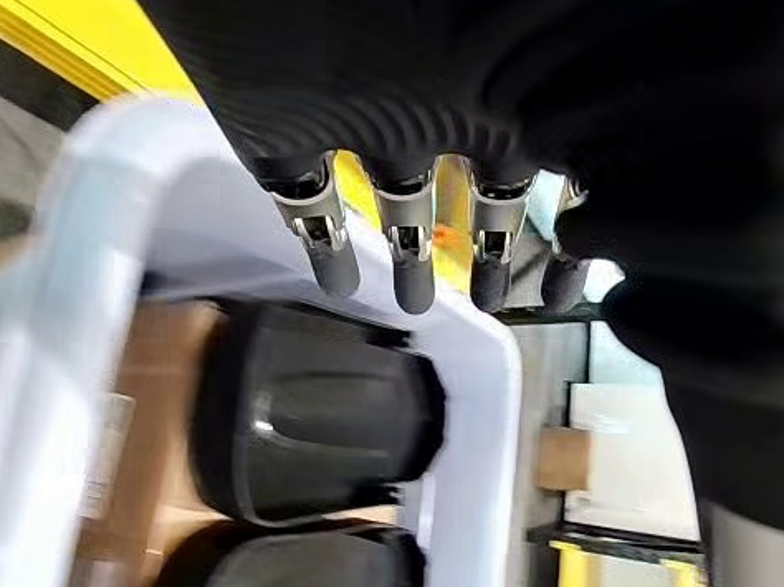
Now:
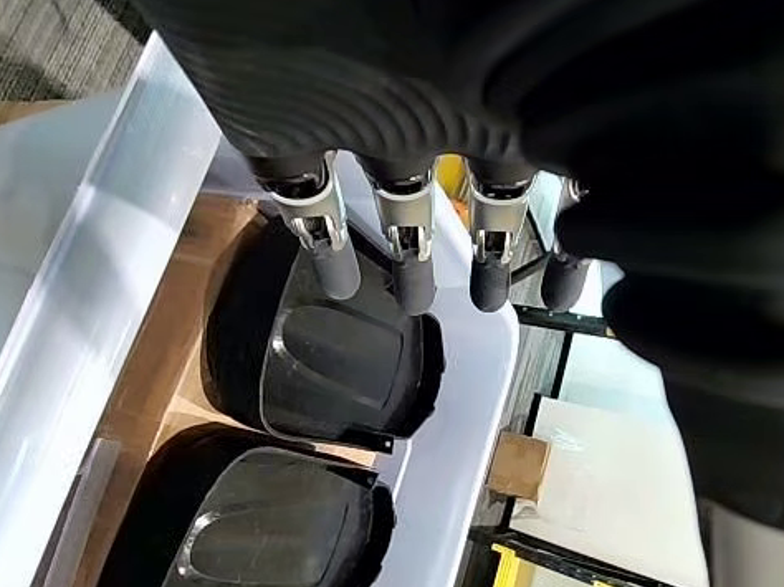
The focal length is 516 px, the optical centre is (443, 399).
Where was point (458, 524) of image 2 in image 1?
[493, 549]
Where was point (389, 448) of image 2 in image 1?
[397, 499]
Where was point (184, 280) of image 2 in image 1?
[155, 393]
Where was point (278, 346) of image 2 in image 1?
[264, 430]
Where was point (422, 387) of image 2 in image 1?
[429, 422]
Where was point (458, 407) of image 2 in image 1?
[473, 429]
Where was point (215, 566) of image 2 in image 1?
out of view
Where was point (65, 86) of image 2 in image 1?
[34, 209]
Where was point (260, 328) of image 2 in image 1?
[231, 425]
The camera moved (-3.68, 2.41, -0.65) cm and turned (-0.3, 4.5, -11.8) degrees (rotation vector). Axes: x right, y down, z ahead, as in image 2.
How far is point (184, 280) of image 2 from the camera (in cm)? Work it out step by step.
In image 1: (155, 393)
Lens distortion: small
With the camera's turn undone = (155, 393) rotated by (0.3, -4.5, 11.8) degrees = (108, 324)
Disparity in x = 108 - 184 = -76 px
Pixels from centre = 108 - 443 = -335 px
Depth = (focal length · move right - pixels from centre · move ahead) / disparity = (516 · (-3.68) - (-335) · (-0.65)) / (-76) = (-1898.88 - 217.75) / (-76) = -2116.63 / (-76) = 27.9 cm
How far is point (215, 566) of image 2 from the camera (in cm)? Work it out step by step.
In image 1: out of view, so can't triangulate
Depth ≈ 31.5 cm
